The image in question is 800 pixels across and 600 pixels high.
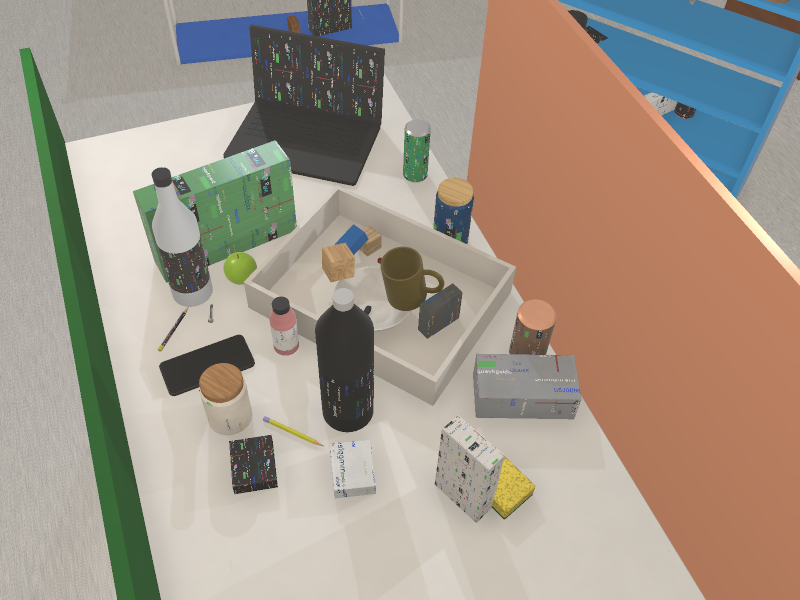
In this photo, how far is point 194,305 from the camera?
60.93 inches

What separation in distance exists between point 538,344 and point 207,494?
1.974 ft

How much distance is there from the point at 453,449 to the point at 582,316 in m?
0.85

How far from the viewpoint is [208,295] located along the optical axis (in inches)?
61.25

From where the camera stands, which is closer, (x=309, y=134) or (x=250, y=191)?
(x=250, y=191)

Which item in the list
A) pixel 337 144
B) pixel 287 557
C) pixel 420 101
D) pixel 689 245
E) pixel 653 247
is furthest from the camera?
pixel 420 101

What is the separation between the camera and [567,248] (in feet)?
6.36

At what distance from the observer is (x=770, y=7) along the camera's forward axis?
2.20m

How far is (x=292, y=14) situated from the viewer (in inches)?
133.39

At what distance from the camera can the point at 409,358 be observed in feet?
4.87

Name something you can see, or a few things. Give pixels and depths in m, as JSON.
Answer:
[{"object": "box", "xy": [253, 464], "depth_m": 1.322}]

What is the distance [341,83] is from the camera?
1.82 meters

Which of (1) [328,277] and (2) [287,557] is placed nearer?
(2) [287,557]

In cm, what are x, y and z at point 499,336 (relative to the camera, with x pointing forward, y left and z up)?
(152.5, -18.3, -6.7)

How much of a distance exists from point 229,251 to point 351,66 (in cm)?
50.0

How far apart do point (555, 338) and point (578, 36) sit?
0.80 meters

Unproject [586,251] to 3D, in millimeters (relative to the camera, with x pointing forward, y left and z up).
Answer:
(1854, -418, 109)

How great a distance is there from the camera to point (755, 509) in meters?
1.51
